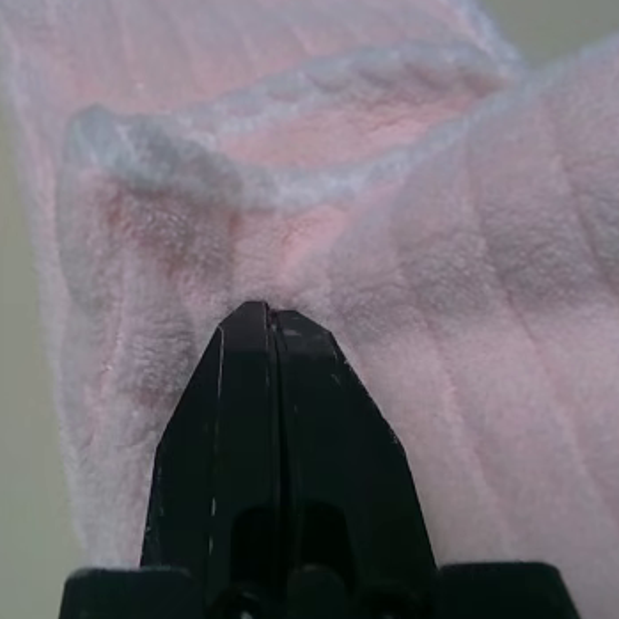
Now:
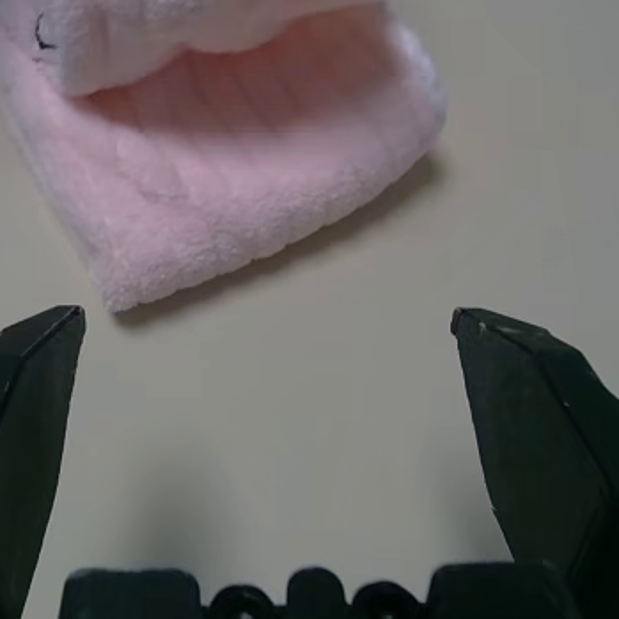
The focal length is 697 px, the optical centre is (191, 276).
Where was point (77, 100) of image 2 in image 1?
moved
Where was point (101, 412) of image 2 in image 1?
out of view
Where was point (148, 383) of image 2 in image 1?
out of view
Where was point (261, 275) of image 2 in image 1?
hidden
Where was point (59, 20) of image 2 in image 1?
moved
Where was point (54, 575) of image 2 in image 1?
out of view
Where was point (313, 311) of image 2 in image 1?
out of view
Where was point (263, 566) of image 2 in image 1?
out of view
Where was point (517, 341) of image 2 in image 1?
on the gripper
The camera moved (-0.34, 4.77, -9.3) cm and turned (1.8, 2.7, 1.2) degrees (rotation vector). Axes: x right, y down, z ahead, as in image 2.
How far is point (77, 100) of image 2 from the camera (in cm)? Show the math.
Match in image 1: it moved, so can't triangulate
Estimated depth ≈ 22.1 cm
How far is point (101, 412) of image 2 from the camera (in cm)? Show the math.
Match in image 1: out of view, so can't triangulate
Estimated depth ≈ 17.8 cm
